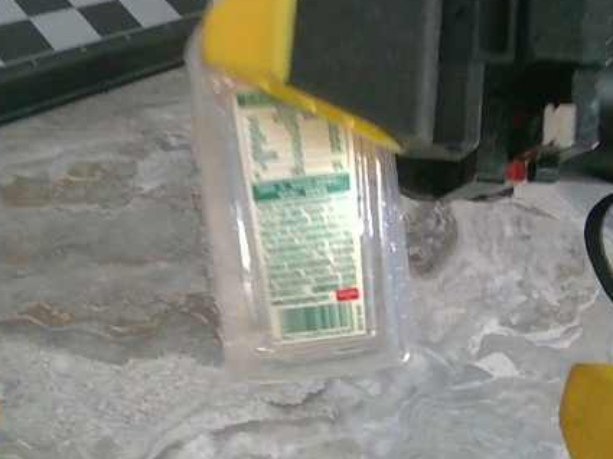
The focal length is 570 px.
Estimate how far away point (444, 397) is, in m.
0.39
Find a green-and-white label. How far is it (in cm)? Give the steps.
Position in the image: (299, 160)
Opposite edges: (254, 219), (357, 206)
Size in pixels = √((357 − 254)² + (219 − 206)²) = 104 px
Real size ≈ 2.8 cm
Depth = focal length × real size ÷ size in pixels = 570 × 2.8 ÷ 104 = 15.3 cm
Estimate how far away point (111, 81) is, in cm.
46.5
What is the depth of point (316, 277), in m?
0.16
